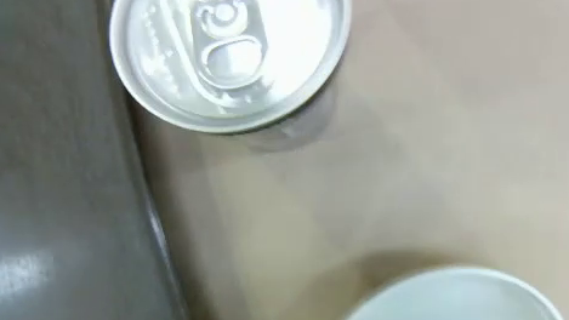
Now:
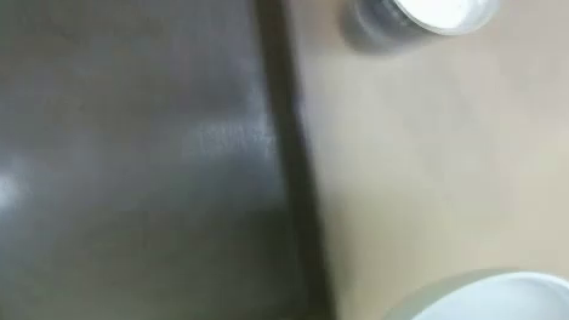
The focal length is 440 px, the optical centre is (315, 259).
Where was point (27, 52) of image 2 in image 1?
out of view
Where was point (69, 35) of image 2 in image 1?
out of view
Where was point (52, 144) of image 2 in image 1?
out of view
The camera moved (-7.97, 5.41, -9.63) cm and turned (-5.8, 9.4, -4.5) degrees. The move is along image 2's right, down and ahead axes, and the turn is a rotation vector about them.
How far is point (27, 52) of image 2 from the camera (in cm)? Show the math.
In image 1: out of view, so can't triangulate
Depth ≈ 20.0 cm
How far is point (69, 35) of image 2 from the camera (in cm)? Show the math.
In image 1: out of view, so can't triangulate
Depth ≈ 20.3 cm
